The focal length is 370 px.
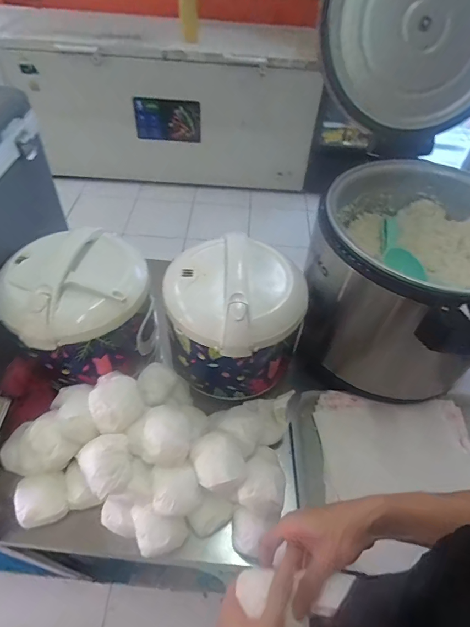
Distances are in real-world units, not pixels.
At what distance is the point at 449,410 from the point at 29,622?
4.410ft

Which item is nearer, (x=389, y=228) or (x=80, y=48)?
(x=389, y=228)

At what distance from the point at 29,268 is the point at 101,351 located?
0.178m

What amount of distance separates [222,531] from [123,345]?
0.344 meters

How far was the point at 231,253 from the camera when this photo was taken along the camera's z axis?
26.47 inches

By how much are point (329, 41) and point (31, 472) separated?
874 millimetres

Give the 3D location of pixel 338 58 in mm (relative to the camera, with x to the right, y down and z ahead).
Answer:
(185, -459, 670)

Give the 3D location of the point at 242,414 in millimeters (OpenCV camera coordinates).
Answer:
(13, 172, 631)

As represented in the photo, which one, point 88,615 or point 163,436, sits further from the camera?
point 88,615

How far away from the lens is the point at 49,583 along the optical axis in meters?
1.158

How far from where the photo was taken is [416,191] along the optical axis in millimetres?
745

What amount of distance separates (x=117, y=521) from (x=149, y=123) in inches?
93.72

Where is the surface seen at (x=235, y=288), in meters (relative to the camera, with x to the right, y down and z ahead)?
(0.000, -0.045, 0.662)

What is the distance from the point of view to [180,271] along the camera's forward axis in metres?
0.642

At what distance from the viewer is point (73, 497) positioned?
580 mm

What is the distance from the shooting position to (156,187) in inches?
103.06

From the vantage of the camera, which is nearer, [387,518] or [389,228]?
[387,518]

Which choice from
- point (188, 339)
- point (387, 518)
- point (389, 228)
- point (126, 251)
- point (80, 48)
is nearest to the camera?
point (387, 518)

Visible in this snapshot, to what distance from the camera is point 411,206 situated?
0.761 meters

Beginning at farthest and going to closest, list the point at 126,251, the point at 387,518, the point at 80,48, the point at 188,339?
the point at 80,48 → the point at 126,251 → the point at 188,339 → the point at 387,518

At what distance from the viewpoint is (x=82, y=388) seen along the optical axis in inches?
24.65

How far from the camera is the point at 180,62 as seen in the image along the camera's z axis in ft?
7.245

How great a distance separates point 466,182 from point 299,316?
1.458 ft
